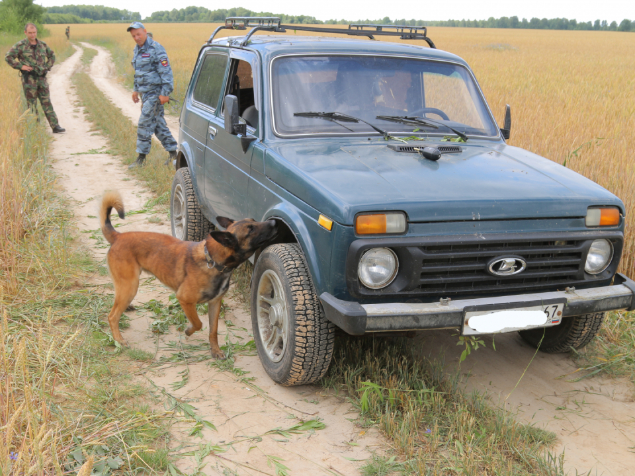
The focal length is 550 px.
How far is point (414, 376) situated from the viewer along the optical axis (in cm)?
342

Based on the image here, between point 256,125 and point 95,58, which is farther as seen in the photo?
point 95,58

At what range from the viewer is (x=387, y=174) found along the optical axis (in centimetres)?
319

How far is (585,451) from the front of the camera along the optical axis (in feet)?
9.77

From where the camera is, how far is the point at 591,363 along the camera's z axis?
3914 mm

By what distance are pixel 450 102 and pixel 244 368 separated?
263 cm

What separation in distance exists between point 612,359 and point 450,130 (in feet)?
6.57

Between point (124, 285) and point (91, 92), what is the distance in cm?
1660

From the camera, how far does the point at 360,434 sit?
3053 millimetres

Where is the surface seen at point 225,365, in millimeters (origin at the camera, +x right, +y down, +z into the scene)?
(-636, 877, 3787)

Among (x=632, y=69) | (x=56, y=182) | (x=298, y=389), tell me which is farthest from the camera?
(x=632, y=69)

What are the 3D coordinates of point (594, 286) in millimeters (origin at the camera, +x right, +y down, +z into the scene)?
(1689, 296, 3346)

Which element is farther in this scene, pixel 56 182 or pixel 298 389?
pixel 56 182

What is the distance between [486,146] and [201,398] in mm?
2682

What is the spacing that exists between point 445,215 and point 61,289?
3476 millimetres

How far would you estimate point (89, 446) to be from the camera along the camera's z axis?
2.64 m

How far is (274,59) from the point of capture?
13.2ft

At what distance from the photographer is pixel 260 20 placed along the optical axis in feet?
16.2

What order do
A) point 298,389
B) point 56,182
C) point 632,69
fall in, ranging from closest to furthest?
point 298,389
point 56,182
point 632,69

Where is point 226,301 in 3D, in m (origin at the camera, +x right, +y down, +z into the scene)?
(-0.81, 0.56, 4.87)

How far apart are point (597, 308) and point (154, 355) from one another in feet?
9.48

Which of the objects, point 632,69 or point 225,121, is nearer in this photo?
point 225,121

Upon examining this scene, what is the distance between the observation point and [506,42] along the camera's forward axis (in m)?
43.4
